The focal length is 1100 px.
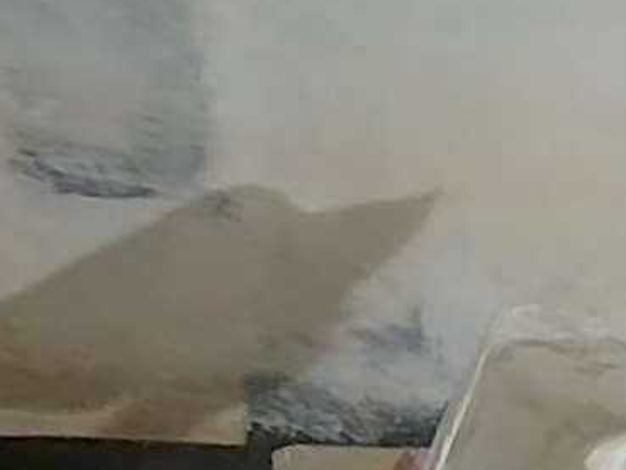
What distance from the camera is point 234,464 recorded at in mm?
1423

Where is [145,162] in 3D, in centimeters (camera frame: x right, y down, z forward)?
(-9.8, -4.2, 66.6)

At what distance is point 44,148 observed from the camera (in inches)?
25.74

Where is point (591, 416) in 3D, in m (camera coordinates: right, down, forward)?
(0.120, 0.078, 0.464)

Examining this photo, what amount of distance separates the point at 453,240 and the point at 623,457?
0.339 metres

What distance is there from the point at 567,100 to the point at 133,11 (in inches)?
8.99

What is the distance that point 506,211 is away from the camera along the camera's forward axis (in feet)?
2.191

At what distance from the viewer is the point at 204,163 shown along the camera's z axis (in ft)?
2.159

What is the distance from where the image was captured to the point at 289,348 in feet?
2.826

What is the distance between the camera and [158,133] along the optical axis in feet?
2.112

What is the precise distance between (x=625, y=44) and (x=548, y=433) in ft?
0.661

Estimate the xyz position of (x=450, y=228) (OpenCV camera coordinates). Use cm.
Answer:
(8.7, -0.4, 69.1)

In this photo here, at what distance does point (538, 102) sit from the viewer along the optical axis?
1.932ft

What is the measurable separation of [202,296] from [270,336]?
64 millimetres

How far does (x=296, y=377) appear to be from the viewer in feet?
2.910

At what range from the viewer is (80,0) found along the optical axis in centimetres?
56.9
